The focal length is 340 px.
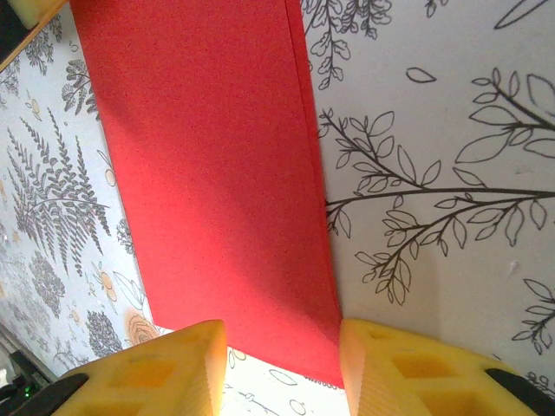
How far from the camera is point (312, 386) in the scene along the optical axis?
0.107m

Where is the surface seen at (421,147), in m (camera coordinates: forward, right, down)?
(0.068, 0.028, -0.012)

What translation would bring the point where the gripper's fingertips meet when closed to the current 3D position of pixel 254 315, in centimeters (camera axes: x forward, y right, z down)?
(2.0, -1.0, 0.1)

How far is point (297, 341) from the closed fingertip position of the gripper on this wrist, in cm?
1.3

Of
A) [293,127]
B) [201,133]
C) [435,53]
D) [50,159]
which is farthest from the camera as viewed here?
[50,159]

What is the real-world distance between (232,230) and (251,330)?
0.036m

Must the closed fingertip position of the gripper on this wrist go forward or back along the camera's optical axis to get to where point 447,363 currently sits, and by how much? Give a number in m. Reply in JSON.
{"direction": "back", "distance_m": 0.026}

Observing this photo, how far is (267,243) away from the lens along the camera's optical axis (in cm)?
10.0

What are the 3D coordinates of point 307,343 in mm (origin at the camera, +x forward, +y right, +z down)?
(102, 8, 41)

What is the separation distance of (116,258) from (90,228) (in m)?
0.025

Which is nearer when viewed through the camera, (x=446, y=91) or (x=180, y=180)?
(x=446, y=91)

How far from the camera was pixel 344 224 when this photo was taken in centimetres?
8.3

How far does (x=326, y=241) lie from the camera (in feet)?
0.287

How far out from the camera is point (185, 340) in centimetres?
7.9

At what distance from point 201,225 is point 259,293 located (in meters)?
0.031

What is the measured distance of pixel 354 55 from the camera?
70 millimetres

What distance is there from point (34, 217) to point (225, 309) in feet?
0.621

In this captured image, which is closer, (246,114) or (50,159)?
(246,114)

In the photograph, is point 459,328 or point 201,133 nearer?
point 459,328

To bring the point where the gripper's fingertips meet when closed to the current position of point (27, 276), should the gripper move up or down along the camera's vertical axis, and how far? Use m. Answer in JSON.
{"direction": "down", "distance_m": 0.024}

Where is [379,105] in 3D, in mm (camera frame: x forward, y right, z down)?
(70, 21, -21)

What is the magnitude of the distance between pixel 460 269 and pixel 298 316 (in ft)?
0.160

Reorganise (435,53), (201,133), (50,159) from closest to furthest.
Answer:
(435,53), (201,133), (50,159)

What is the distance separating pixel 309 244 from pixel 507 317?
46 millimetres

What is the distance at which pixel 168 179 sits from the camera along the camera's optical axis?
0.399 ft

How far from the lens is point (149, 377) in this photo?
7.3 cm

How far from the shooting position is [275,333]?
0.109m
